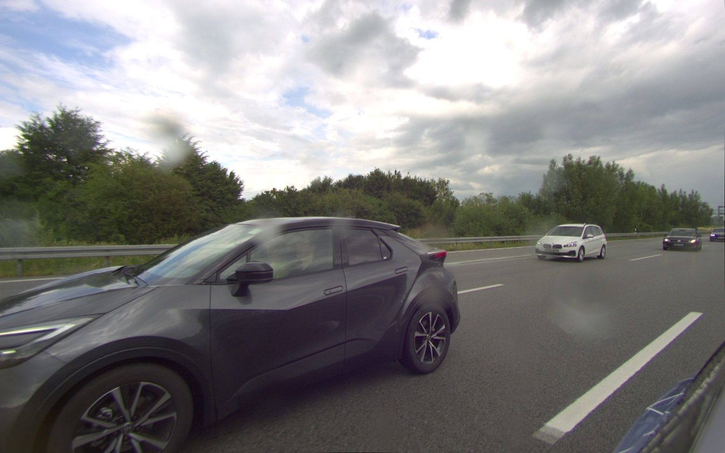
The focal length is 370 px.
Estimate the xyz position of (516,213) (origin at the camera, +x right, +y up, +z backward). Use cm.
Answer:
(1508, 75, -3564)

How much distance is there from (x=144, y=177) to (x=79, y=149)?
9.23 m

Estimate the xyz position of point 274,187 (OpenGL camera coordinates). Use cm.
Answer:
(-660, 267, -2982)

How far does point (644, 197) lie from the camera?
53.2m

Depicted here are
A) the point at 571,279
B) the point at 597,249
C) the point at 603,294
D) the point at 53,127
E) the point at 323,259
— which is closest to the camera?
the point at 323,259

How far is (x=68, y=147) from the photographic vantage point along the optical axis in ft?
88.4

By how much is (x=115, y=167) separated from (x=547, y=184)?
1770 inches

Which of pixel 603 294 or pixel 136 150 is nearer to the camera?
pixel 603 294

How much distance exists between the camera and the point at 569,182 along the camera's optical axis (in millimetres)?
46893

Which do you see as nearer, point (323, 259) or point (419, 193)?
point (323, 259)

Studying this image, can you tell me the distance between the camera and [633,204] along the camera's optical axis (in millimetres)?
52525

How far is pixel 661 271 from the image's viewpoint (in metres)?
11.9

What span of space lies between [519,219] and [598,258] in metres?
19.3

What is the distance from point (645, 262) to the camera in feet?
49.7

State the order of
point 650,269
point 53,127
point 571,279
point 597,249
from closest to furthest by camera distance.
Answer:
point 571,279 → point 650,269 → point 597,249 → point 53,127

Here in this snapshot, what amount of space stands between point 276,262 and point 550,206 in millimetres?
42484

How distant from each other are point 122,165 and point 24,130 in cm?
1077

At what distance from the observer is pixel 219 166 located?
30.8m

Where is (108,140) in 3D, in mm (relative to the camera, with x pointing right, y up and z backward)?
(-19978, 6283, -30130)

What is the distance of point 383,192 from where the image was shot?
211 ft

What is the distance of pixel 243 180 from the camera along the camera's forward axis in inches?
1330

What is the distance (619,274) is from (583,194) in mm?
37002

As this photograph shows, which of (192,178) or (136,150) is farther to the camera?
(192,178)
